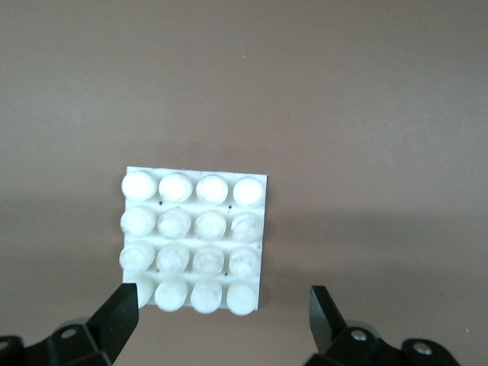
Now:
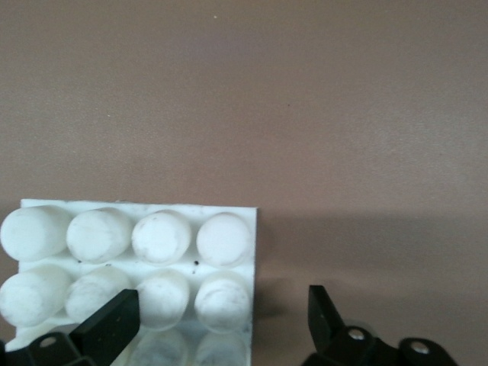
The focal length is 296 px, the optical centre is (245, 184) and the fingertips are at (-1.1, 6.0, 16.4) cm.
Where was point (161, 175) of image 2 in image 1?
[209, 154]
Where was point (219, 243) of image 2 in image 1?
[245, 193]
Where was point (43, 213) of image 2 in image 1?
[145, 174]
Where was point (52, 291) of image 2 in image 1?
[150, 219]
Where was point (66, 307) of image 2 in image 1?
[159, 227]
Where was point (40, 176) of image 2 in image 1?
[137, 153]
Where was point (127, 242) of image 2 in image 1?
[192, 192]
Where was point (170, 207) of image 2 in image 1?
[215, 173]
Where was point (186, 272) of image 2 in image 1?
[224, 212]
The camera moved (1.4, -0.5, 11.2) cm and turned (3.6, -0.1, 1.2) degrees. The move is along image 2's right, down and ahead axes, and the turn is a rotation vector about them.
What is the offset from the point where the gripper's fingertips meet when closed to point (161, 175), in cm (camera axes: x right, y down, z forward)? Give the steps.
Same point in image 1: (209, 154)
Lens distortion: small
Corrected for the turn = (209, 154) rotated by (-3.6, 0.1, -1.2) degrees = (209, 173)
Parallax in x = 209 - 161 = 48 px
Pixels from centre = 209 - 245 = -36 px
Depth = (focal length * move right - pixels from centre * move ahead) / parallax = (296 * 1.4 - (-36) * 11.2) / 48 = (414.4 - (-403.2)) / 48 = 817.6 / 48 = 17.0 cm
Right of the camera = (x - centre x) * depth / focal length = (161 - 245) * 17.0 / 296 = -4.8 cm
Down from the camera = (y - centre y) * depth / focal length = (175 - 184) * 17.0 / 296 = -0.5 cm
Offset = (right, down, depth) - fingertips = (-4.8, -0.5, 17.0) - (-1.1, 6.0, 16.4) = (-3.7, -6.5, 0.6) cm
Between the fingers? no
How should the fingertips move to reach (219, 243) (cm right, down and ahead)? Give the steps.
Same point in image 1: (245, 193)
Lens distortion: small
Corrected for the turn = (245, 193) rotated by (-3.6, 0.1, -1.2) degrees = (246, 212)
Parallax in y = 212 - 243 = -31 px
Pixels from centre = 212 - 184 = 28 px
Depth = (focal length * move down - pixels from centre * move ahead) / parallax = (296 * (-0.5) - 28 * 11.2) / (-31) = (-148 - 313.6) / (-31) = -461.6 / (-31) = 14.9 cm
Right of the camera = (x - centre x) * depth / focal length = (219 - 245) * 14.9 / 296 = -1.3 cm
Down from the camera = (y - centre y) * depth / focal length = (243 - 184) * 14.9 / 296 = 3.0 cm
Offset = (right, down, depth) - fingertips = (-1.3, 3.0, 14.9) - (-1.1, 6.0, 16.4) = (-0.2, -3.0, -1.5) cm
Between the fingers? no
